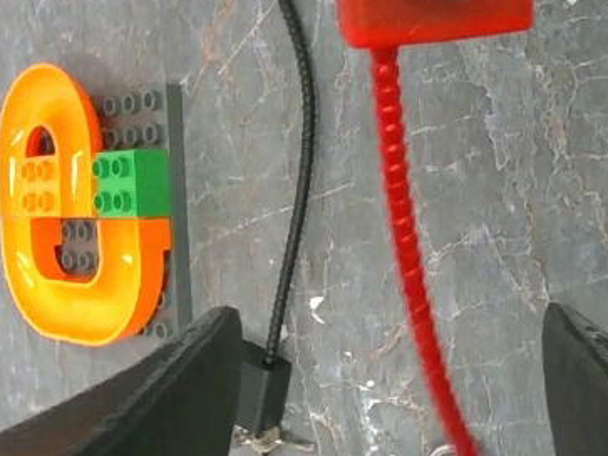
Find the distance between the spot at [106, 124] and the camera. A rough figure will do.
Answer: Maybe 39 centimeters.
Tell me if the spot at [237, 371] is nearer to the camera than 10 centimeters. Answer yes or no.
Answer: No.
In this picture, how far from the camera is the spot at [225, 103]? A rough figure will do.
Answer: It's roughly 34 centimeters from the lens.
Give me the depth of the spot at [41, 357]. A rough figure will do.
Answer: I'd say 47 centimeters.
depth of the spot at [458, 32]
A rough figure will do.
Answer: The spot at [458, 32] sits about 12 centimeters away.
